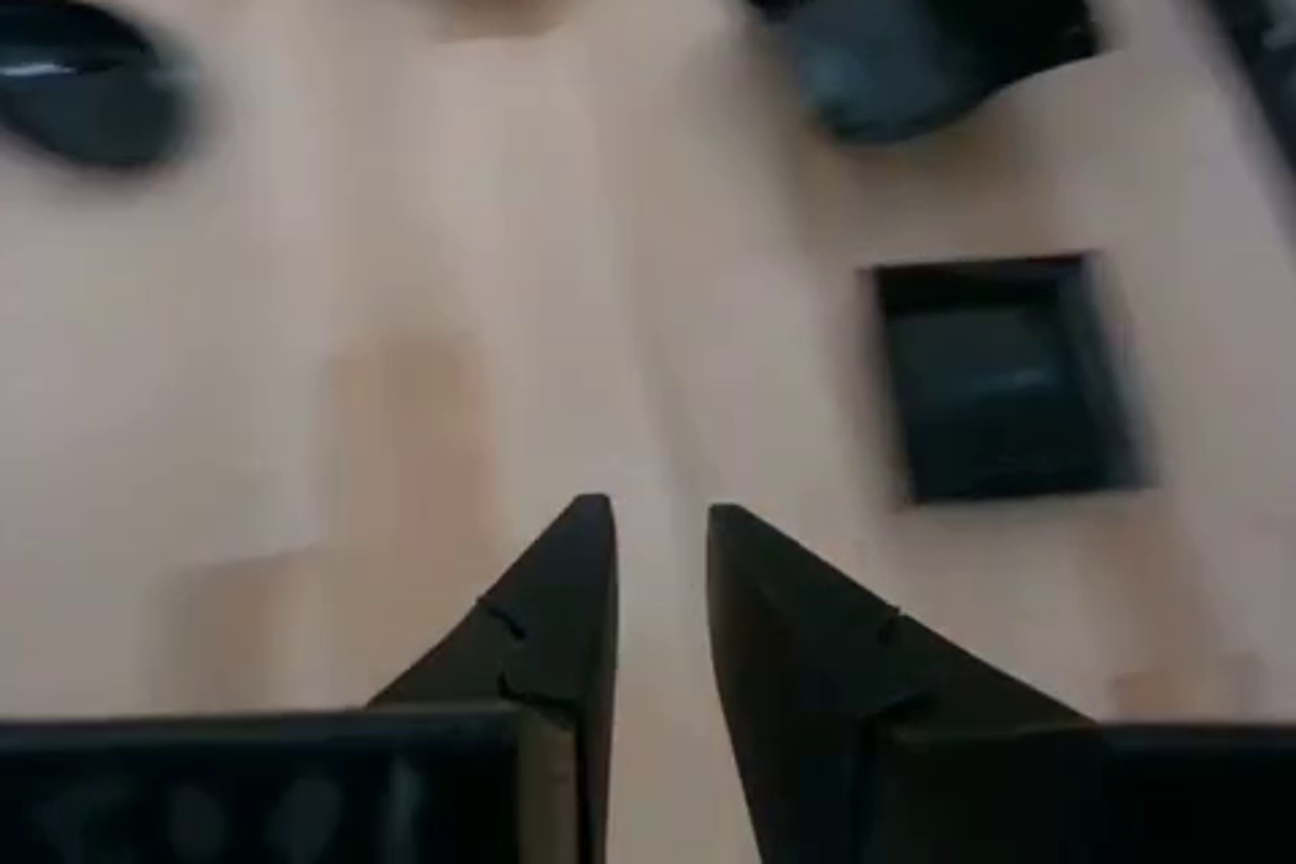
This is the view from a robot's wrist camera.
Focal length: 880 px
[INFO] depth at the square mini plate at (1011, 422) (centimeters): 22
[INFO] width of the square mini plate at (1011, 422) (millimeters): 56
